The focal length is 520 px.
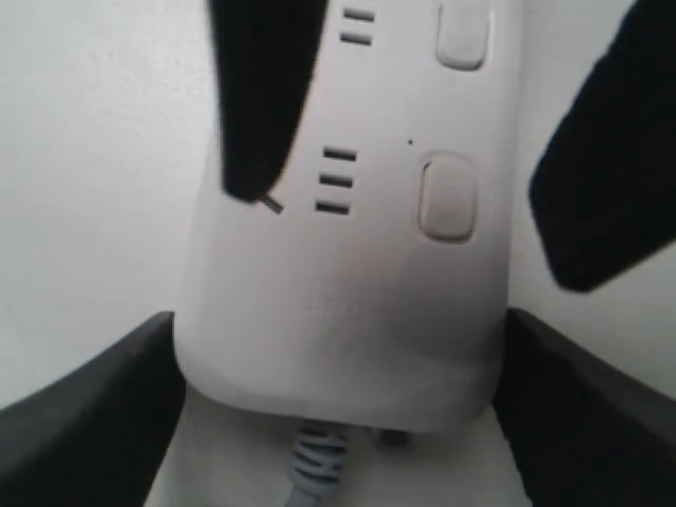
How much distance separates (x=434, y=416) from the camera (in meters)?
0.10

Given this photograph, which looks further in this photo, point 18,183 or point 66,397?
point 18,183

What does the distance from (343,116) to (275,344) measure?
51 mm

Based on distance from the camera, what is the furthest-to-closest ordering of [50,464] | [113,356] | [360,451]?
[360,451], [113,356], [50,464]

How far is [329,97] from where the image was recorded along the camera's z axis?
0.12 m

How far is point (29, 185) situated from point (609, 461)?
0.14 metres

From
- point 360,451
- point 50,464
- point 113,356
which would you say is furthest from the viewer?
point 360,451

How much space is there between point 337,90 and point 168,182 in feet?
0.18

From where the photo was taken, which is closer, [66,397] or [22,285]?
[66,397]

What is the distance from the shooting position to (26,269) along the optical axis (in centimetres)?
13.4

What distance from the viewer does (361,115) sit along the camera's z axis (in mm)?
115

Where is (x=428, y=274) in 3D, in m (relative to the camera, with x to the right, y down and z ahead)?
(0.019, 0.009, 0.108)

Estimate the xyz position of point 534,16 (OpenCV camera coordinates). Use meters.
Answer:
(0.062, -0.066, 0.163)

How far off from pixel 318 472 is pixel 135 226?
0.253ft

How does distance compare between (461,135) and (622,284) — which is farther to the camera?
(622,284)

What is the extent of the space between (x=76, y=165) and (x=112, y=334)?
4.7 cm

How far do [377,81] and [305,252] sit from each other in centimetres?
4.3

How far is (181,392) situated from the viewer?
0.12 meters

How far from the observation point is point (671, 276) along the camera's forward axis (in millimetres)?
146

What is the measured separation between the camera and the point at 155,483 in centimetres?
12.3

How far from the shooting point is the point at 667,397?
0.240ft

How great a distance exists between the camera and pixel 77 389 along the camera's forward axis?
88 mm

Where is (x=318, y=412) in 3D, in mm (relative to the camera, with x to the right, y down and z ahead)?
(-3, 35, 101)
